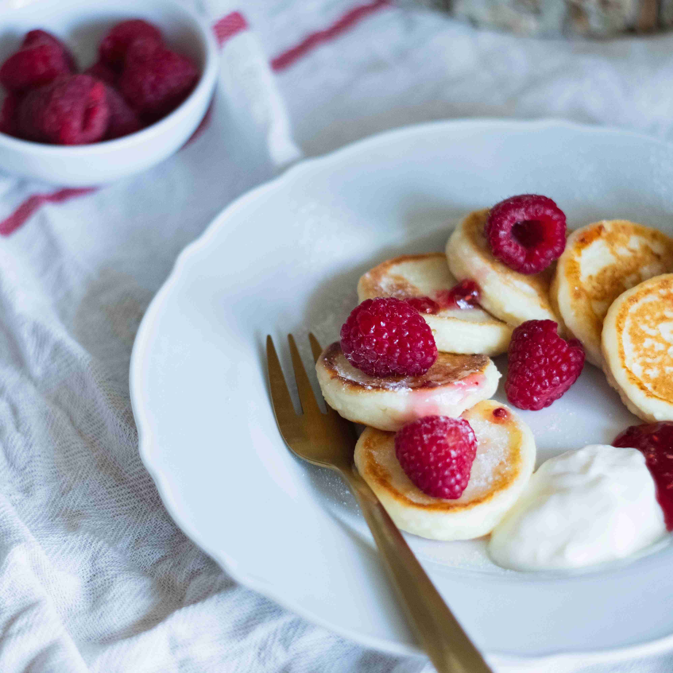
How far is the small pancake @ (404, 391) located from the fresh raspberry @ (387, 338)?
Straight line: 1.4 cm.
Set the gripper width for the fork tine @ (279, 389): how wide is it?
Looks like 0.4 cm.
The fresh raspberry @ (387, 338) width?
Somewhere near 2.0 cm.
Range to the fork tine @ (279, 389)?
It's about 30.7 cm away.
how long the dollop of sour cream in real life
My estimate is 4.3 cm.
